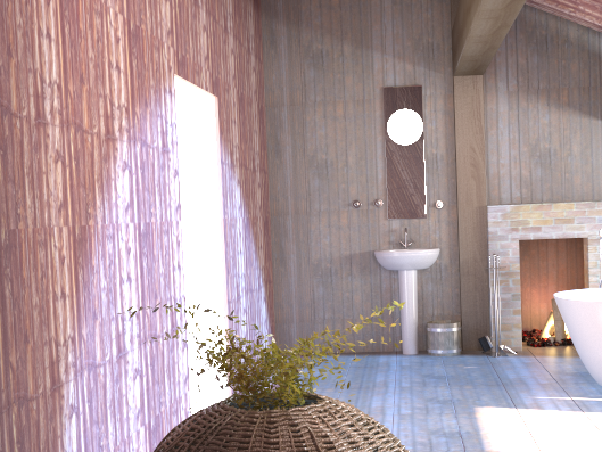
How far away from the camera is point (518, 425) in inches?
233

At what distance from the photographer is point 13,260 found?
135 inches

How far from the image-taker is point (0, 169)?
11.1 ft

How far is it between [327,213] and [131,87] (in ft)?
14.7

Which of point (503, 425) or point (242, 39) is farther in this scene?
point (242, 39)

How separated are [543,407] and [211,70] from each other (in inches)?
124

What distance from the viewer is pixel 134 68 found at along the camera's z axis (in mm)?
5076

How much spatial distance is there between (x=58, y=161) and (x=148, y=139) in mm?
1357

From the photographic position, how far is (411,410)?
6.49 m

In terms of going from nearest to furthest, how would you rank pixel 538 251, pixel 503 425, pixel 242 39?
pixel 503 425
pixel 242 39
pixel 538 251

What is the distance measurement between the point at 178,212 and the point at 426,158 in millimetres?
3880

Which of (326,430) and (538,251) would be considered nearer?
(326,430)

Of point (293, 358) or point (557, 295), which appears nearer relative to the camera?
point (293, 358)

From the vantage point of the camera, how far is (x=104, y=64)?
4.58 m

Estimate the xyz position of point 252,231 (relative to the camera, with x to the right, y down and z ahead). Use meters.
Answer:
(-0.40, 0.05, 8.33)

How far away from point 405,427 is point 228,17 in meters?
3.46

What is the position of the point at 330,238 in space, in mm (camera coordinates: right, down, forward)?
(272, 117, 9307)

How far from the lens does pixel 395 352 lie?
9.19 metres

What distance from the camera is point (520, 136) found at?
912 centimetres

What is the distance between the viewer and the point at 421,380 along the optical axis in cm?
760

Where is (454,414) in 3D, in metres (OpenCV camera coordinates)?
(0.96, 1.18, 6.29)

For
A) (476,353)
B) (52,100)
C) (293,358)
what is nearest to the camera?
(293,358)

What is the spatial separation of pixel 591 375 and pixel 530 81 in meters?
3.14
